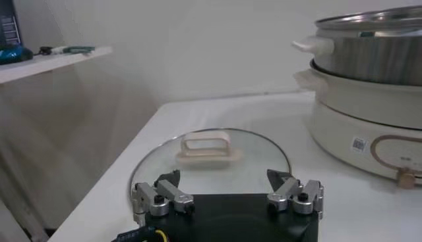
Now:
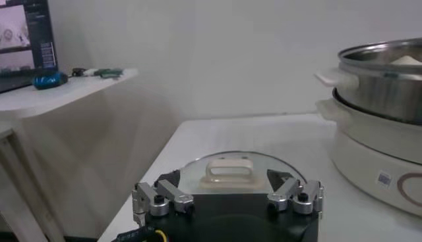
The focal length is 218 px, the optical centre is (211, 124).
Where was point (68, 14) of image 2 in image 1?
out of view
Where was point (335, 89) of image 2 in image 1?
[312, 59]
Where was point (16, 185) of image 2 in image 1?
out of view
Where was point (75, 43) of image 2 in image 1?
[43, 21]
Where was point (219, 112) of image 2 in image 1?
[200, 94]
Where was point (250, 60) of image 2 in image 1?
[231, 38]
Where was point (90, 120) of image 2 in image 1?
[65, 105]
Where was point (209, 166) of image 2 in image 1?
[184, 139]
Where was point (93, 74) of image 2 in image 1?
[63, 52]
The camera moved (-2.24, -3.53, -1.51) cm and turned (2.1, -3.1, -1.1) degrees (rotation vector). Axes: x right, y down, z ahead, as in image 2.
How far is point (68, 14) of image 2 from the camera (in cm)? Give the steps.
In image 1: out of view, so can't triangulate
Depth ≈ 71.5 cm
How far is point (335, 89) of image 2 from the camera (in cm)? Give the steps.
In image 1: (312, 59)
Lens distortion: small
Without the rotation = (312, 59) rotated by (-2.1, 3.1, 1.1) degrees = (327, 68)
Disparity in y = 68 - 89 = -21 px
Pixels from centre = 68 - 124 = -56 px
Depth = (focal length * move down - pixels from centre * move ahead) / disparity = (218 * (-3.53) - (-56) * (-1.51)) / (-21) = (-769.54 - 84.56) / (-21) = -854.1 / (-21) = 40.7 cm
